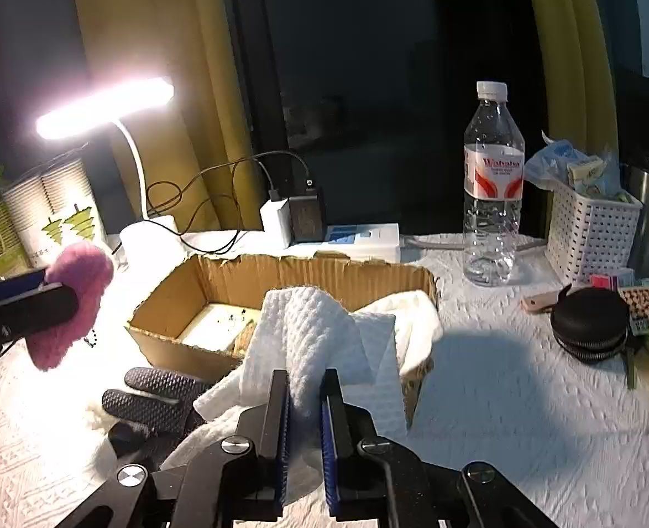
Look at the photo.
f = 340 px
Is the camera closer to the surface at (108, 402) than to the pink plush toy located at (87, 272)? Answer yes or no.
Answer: No.
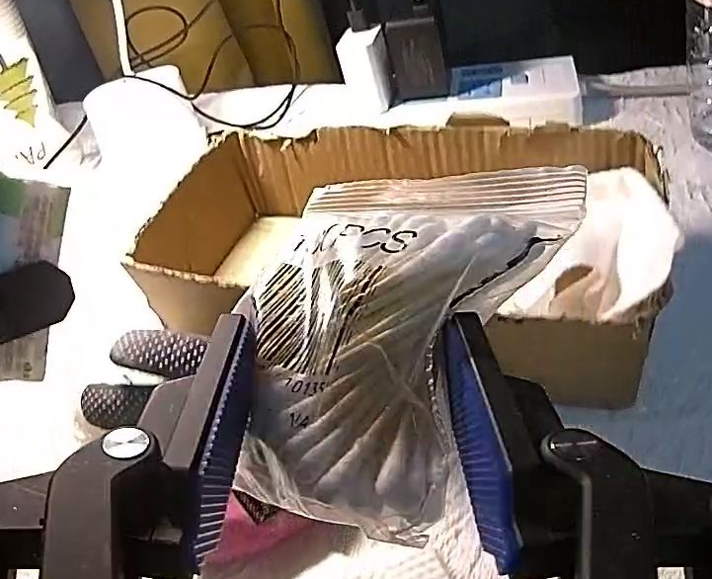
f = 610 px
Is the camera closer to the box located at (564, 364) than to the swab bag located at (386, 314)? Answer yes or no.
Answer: No.
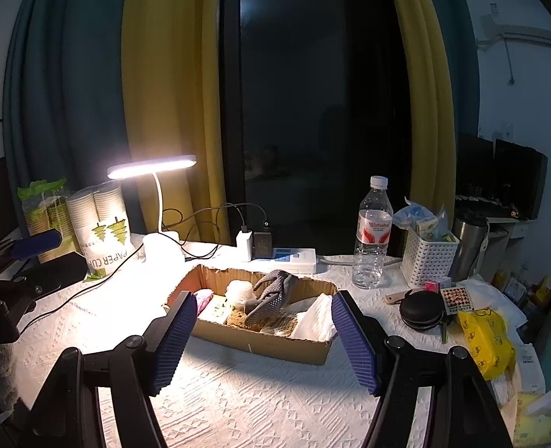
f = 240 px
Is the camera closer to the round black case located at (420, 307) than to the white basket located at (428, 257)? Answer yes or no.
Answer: Yes.
